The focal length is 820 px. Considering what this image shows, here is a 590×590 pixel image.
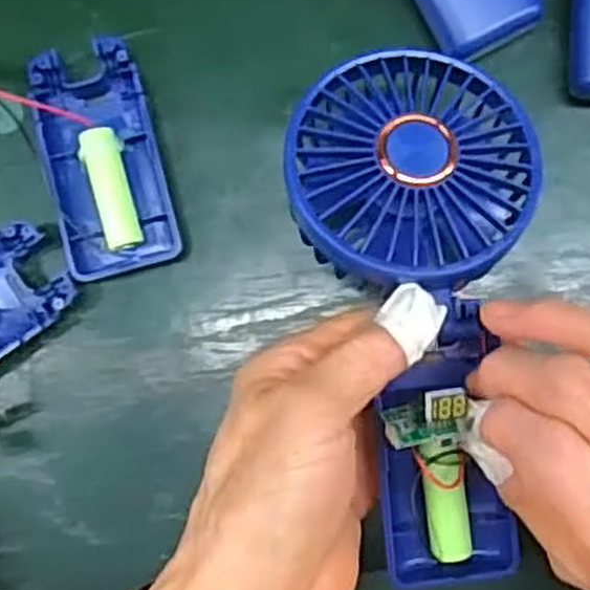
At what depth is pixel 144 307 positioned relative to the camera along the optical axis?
0.338 metres

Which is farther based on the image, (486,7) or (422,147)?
(486,7)

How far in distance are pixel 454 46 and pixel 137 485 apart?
21.4 cm

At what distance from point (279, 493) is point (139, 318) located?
13.5cm

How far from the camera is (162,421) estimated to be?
1.092 ft

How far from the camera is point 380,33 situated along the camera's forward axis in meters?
0.337

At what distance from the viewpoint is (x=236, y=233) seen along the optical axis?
1.110 ft

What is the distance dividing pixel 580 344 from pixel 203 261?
166mm

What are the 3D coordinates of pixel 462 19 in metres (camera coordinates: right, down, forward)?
(0.067, -0.110, 0.315)

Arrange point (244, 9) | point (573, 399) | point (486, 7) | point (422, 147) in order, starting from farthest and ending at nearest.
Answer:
1. point (244, 9)
2. point (486, 7)
3. point (422, 147)
4. point (573, 399)

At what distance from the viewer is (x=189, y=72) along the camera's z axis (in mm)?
346

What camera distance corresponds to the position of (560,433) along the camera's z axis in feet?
0.726

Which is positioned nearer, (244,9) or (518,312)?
(518,312)

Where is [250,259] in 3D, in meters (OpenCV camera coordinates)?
(-0.018, -0.015, 0.337)

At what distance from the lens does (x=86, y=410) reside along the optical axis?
339mm

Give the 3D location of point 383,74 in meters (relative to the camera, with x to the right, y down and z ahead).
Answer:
(0.031, -0.077, 0.281)

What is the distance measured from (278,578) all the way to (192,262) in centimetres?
14.6

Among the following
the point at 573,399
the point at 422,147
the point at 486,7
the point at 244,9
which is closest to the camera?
the point at 573,399

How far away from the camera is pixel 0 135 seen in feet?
1.148

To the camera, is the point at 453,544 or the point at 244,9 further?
the point at 244,9

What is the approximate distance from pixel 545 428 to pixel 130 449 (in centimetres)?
17.5

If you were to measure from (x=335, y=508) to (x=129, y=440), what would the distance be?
12.4 centimetres

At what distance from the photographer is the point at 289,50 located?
344mm
